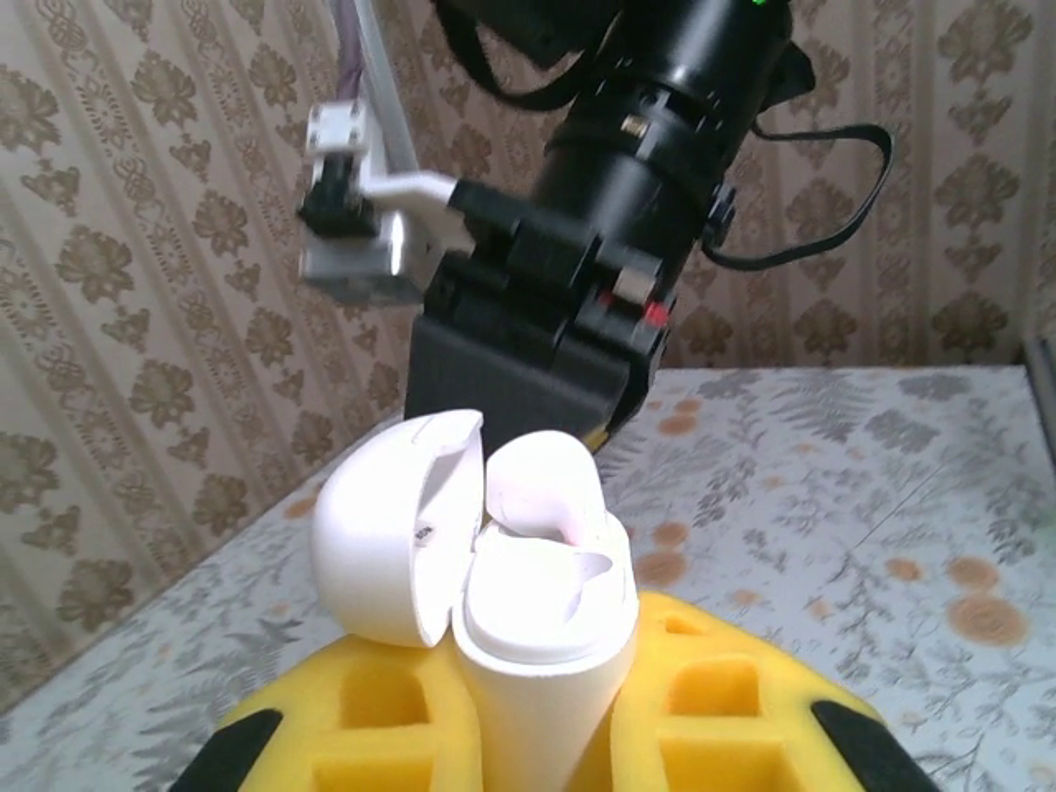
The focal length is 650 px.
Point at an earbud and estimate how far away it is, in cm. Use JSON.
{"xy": [540, 482], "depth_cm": 8.2}
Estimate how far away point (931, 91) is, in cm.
59.9
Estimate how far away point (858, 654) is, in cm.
37.8
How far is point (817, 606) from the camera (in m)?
0.42
